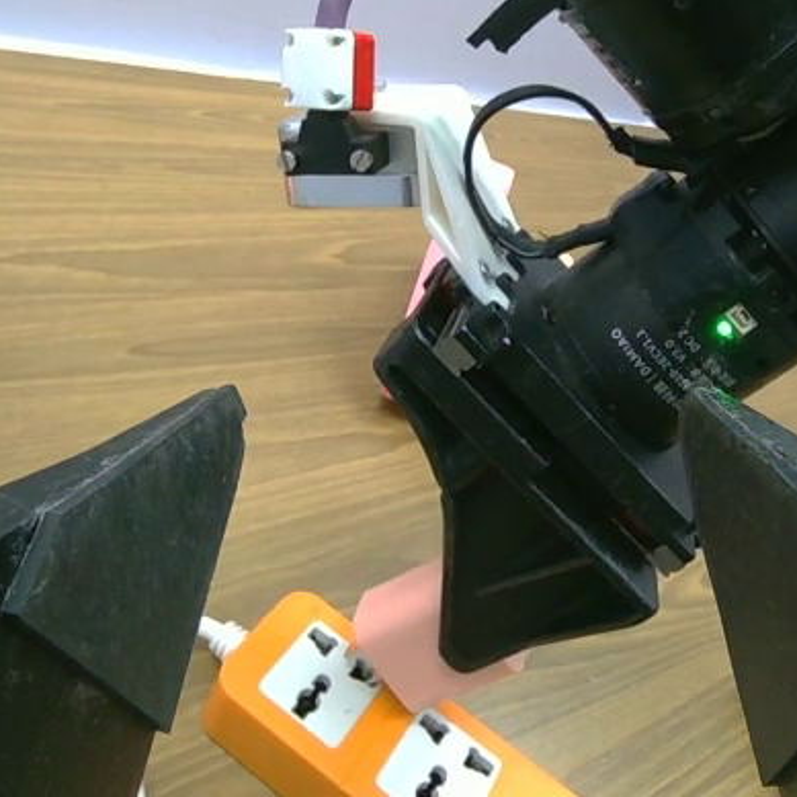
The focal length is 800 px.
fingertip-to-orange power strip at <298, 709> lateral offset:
left 6 cm
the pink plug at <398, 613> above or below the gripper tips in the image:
below
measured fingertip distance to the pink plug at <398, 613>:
14 cm
